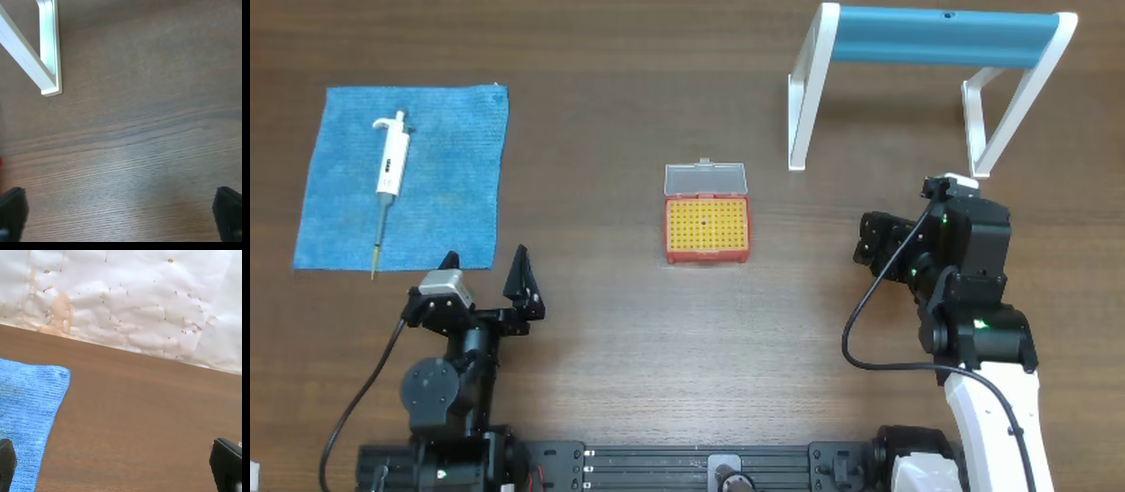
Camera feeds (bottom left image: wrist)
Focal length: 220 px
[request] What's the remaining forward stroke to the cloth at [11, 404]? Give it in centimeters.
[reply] 19.6 cm
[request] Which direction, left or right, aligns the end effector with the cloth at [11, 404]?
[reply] left
